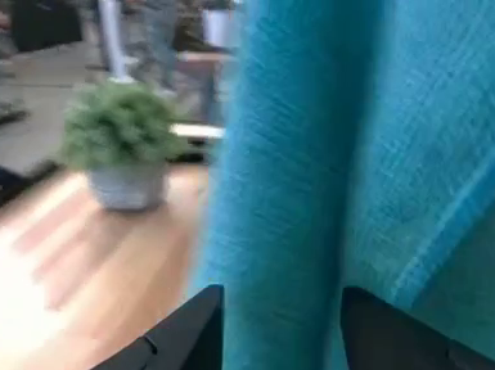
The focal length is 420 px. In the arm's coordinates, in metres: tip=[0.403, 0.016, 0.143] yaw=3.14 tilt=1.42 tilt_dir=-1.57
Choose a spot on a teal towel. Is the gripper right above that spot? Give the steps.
Teal towel: pixel (404, 168)
Going straight down, the gripper lands at: (291, 317)
Gap right in the picture ≈ 0.026 m
Gap up in the picture ≈ 0.005 m
Picture right, in the arm's axes = (cos(yaw), sin(yaw)) = (cos(3.14), sin(3.14)) = (-1.000, 0.002)
Picture up, in the arm's axes = (-sin(yaw), cos(yaw)) = (-0.002, -1.000)
Move = gap right * picture right + gap up * picture up = 0.026 * (-1.000, 0.002) + 0.005 * (-0.002, -1.000) = (-0.026, -0.005) m
Goal = tip + move = (0.403, 0.016) + (-0.026, -0.005) = (0.377, 0.011) m
Length of the move = sqrt((-0.026)^2 + (-0.005)^2) = 0.026 m
Lined up (within 0.02 m)? 0.026 >= 0.02, so no
